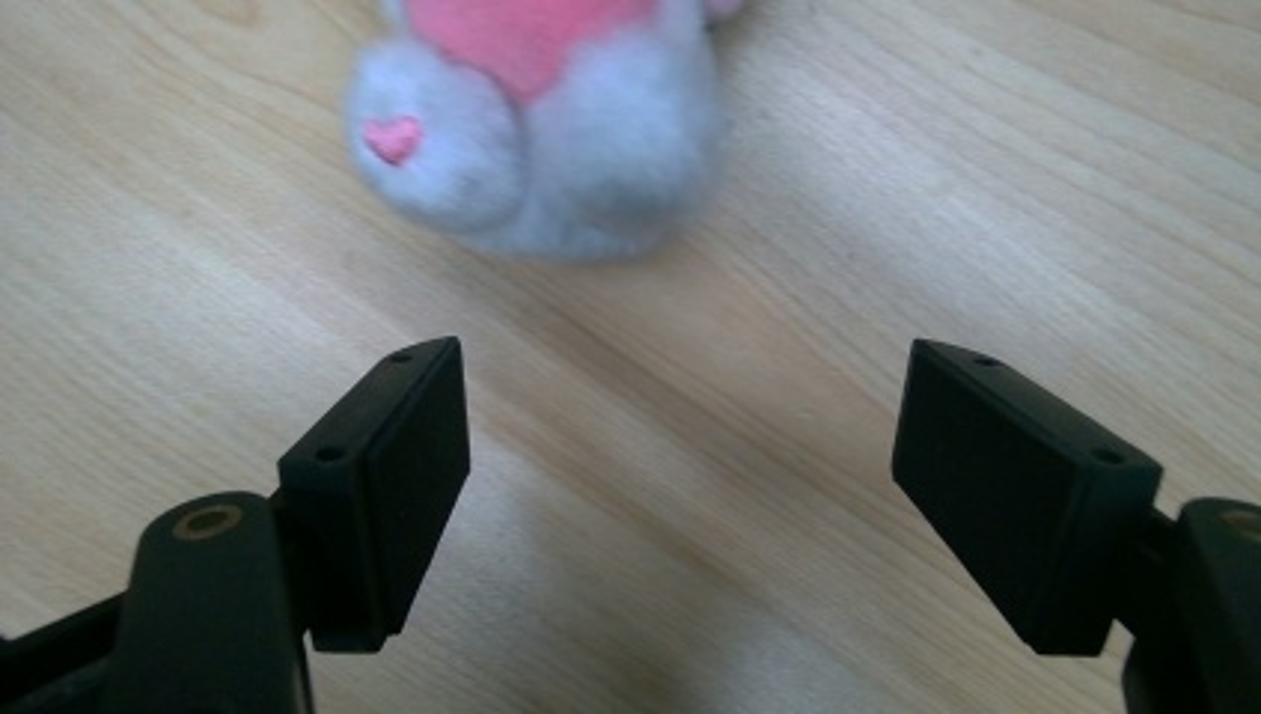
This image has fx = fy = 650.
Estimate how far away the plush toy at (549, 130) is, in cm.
8.2
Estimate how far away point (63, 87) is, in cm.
12.7
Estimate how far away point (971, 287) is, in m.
0.127
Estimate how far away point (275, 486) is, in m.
0.130
